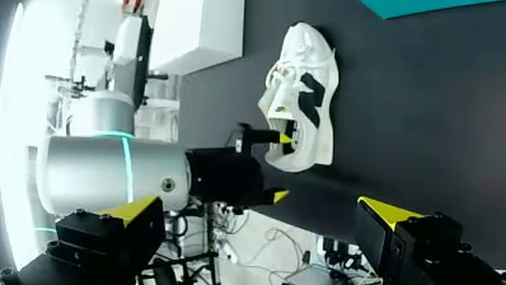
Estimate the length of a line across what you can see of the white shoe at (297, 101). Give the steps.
Real span ~ 27.7 cm
Endpoints: (291, 172), (304, 24)
Span in the image = sqrt((304 - 291)**2 + (172 - 24)**2) = 149 px
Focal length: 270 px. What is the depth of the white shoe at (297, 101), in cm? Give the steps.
Depth = focal length * real span / span in the image = 270 * 27.7 / 149 = 50.2 cm
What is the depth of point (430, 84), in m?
0.36
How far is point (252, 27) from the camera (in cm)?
71.0
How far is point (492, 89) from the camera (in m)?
0.28
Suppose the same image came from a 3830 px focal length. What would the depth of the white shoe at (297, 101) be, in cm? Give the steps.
Depth = focal length * real span / span in the image = 3830 * 27.7 / 149 = 712.0 cm
